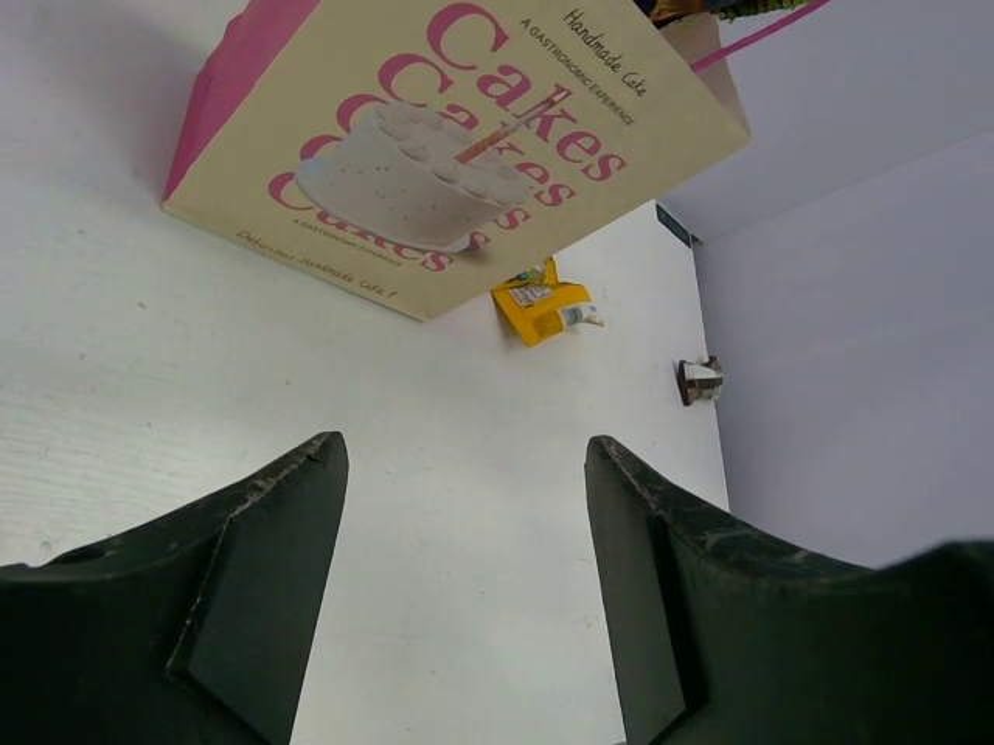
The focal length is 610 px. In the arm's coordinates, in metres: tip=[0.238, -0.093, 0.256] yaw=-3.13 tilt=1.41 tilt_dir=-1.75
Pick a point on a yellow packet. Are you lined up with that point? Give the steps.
Yellow packet: pixel (539, 311)
Where the gripper would land if it went straight down: (114, 550)
Offset right in the image ≈ 0.296 m
Offset up in the image ≈ 0.252 m
Image right, in the arm's axes = (cos(yaw), sin(yaw)) = (cos(-3.13), sin(-3.13)) = (-1.000, -0.012)
Image up, in the arm's axes = (-sin(yaw), cos(yaw)) = (0.012, -1.000)
Move = offset right × image right + offset up × image up = 0.296 × (-1.000, -0.012) + 0.252 × (0.012, -1.000) = (-0.293, -0.256) m
Goal = tip + move = (0.238, -0.093) + (-0.293, -0.256) = (-0.055, -0.349) m
Distance to move = √((-0.293)² + (-0.256)²) = 0.389 m
Lined up (within 0.02 m)? 0.389 ≥ 0.02, so no
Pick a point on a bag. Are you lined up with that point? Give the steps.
Bag: pixel (308, 159)
Where the gripper would land if it went straight down: (114, 550)
Offset right in the image ≈ 0.014 m
Offset up in the image ≈ 0.195 m
Image right, in the arm's axes = (cos(yaw), sin(yaw)) = (cos(-3.13), sin(-3.13)) = (-1.000, -0.012)
Image up, in the arm's axes = (-sin(yaw), cos(yaw)) = (0.012, -1.000)
Move = offset right × image right + offset up × image up = 0.014 × (-1.000, -0.012) + 0.195 × (0.012, -1.000) = (-0.012, -0.195) m
Goal = tip + move = (0.238, -0.093) + (-0.012, -0.195) = (0.226, -0.288) m
Distance to move = √((-0.012)² + (-0.195)²) = 0.195 m
Lined up (within 0.02 m)? 0.195 ≥ 0.02, so no
